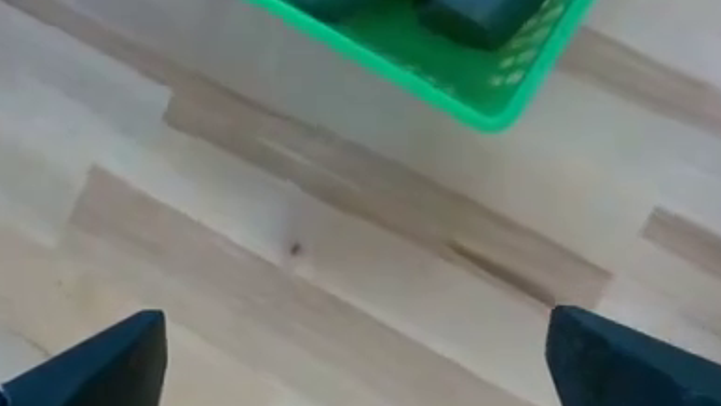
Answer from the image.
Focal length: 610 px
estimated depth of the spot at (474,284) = 9 in
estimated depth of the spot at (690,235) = 9 in
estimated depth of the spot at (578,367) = 4 in
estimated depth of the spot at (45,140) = 10 in
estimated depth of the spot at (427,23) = 8 in
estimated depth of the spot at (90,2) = 10 in
